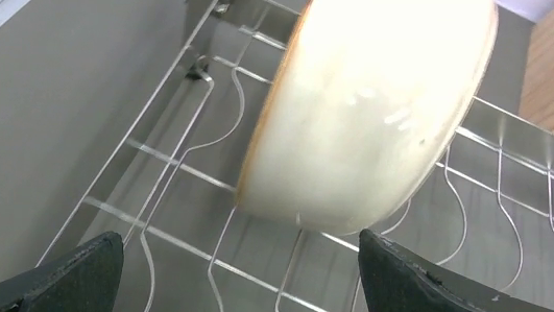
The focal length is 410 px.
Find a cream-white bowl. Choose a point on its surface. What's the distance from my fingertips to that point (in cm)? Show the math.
Where the fingertips would meet: at (238, 241), depth ~ 14.9 cm
Cream-white bowl: at (382, 68), depth ~ 12.4 cm
Forward = object depth - fingertip depth = 12.4 - 14.9 = -2.5 cm
Right of the fingertips ~ 4.4 cm
Down from the fingertips ~ -5.6 cm
Straight-line distance = sqrt(forward**2 + right**2 + down**2) = sqrt((-2.5)**2 + 4.4**2 + (-5.6)**2) = 7.5 cm
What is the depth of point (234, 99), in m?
0.313
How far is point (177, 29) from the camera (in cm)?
33.4
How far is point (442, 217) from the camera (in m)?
0.305
